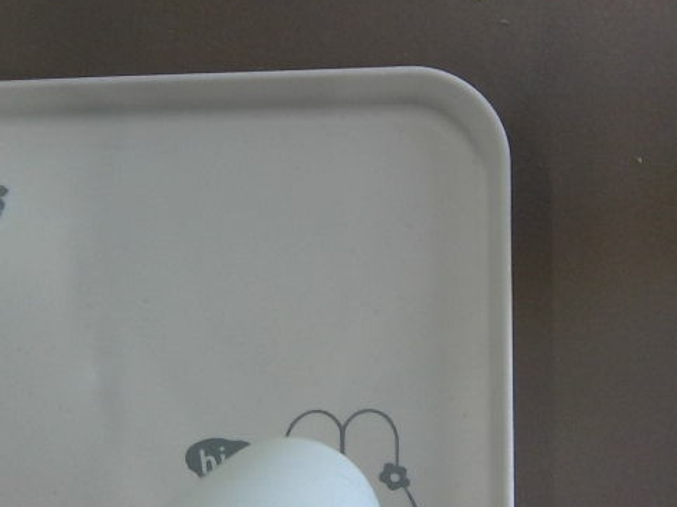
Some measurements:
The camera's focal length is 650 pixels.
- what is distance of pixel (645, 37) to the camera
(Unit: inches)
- 9.2 inches.
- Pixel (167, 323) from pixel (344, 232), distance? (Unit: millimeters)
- They're about 75 millimeters apart.
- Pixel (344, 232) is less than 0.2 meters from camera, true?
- No.
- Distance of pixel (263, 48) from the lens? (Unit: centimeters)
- Roughly 24.7 centimeters from the viewpoint.
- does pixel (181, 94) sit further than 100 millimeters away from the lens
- Yes.
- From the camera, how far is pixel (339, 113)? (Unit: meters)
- Looks like 0.241 meters.
